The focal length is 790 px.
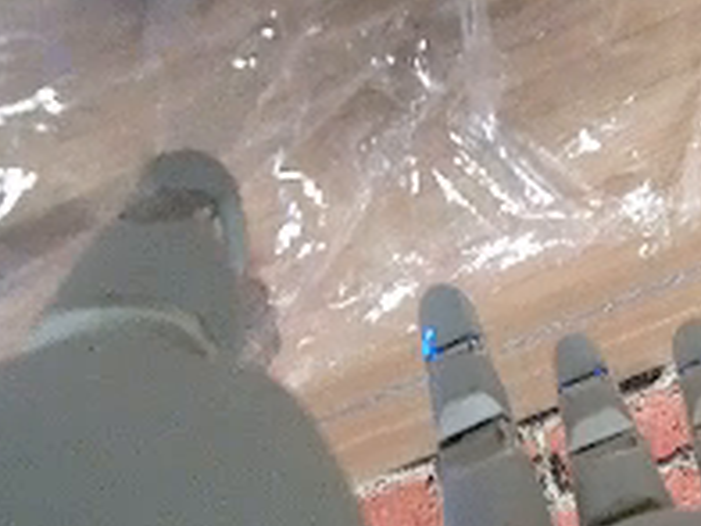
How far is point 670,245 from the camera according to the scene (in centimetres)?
38.0

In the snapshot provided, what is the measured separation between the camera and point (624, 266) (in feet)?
1.29

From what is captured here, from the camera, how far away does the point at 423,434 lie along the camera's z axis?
633 mm

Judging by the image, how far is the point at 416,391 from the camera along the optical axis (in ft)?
1.66

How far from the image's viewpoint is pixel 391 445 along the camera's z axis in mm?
634

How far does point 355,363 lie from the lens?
1.357ft

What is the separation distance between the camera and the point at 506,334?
442mm

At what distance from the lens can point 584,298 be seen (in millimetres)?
420
